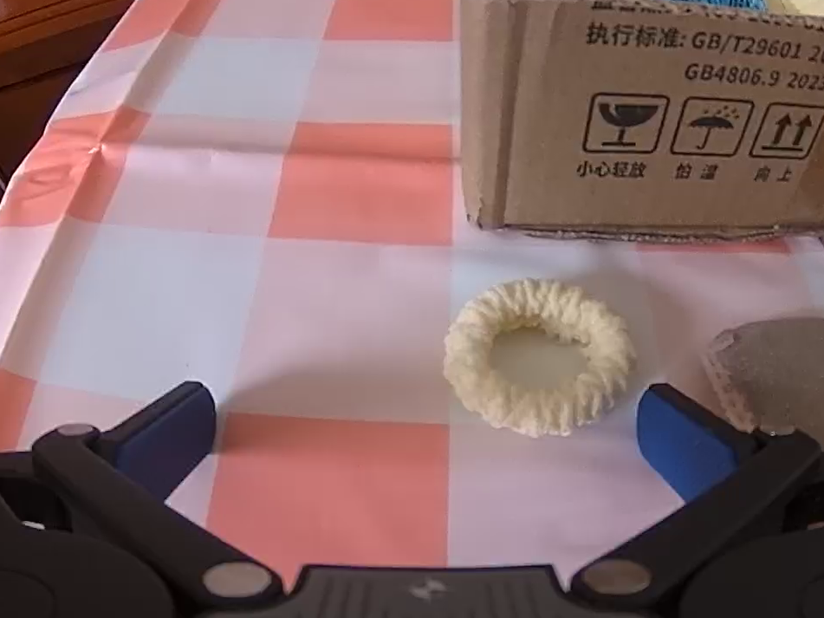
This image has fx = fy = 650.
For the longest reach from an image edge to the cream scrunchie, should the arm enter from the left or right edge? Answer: left
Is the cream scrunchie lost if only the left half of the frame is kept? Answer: yes
